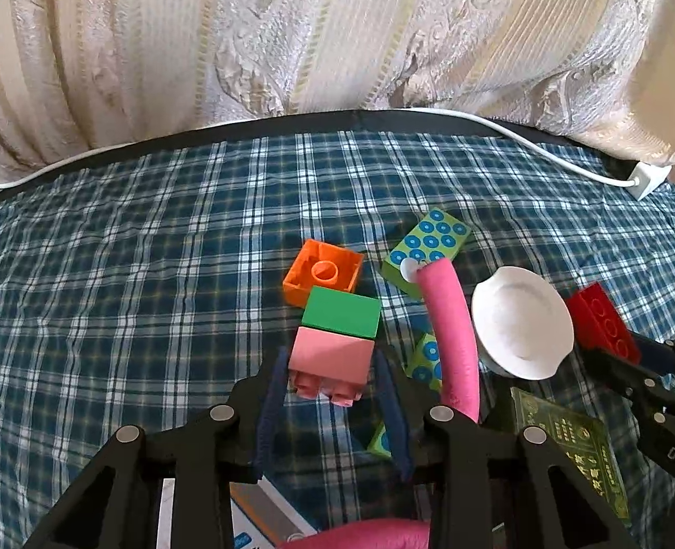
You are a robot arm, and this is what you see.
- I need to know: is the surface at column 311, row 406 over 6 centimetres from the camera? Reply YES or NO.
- YES
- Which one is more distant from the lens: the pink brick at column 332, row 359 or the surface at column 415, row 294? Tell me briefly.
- The surface at column 415, row 294, by depth.
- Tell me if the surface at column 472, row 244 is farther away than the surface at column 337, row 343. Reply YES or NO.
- YES
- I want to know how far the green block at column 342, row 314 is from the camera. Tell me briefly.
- About 12.8 centimetres.
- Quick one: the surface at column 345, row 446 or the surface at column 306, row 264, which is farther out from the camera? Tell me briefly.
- I'd go with the surface at column 306, row 264.
